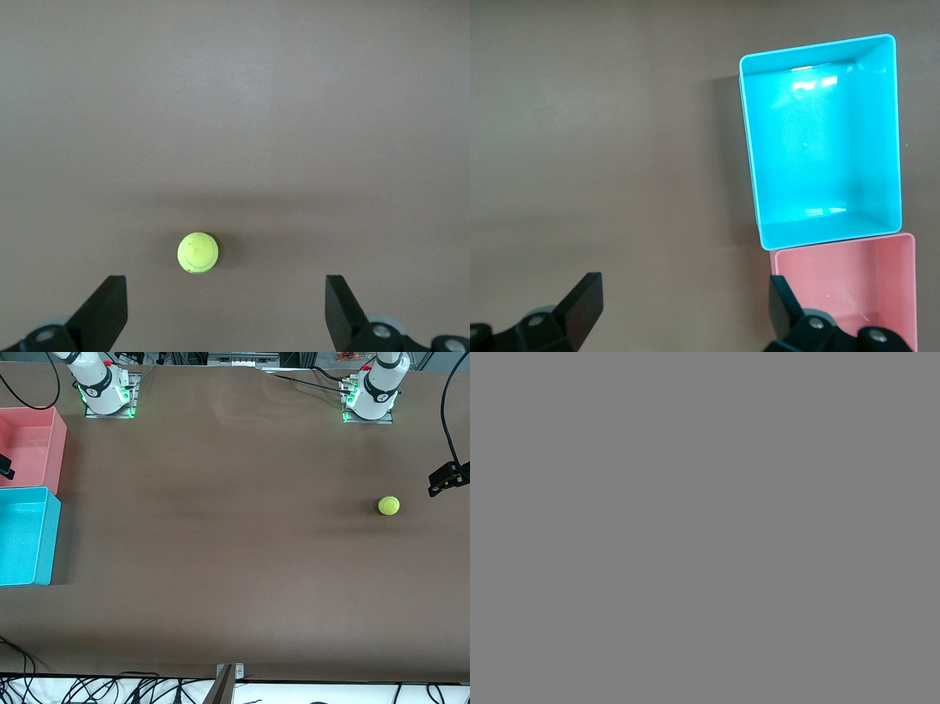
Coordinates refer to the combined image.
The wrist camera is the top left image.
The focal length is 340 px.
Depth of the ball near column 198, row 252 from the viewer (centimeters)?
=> 53.1cm
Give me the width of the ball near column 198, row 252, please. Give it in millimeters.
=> 65mm
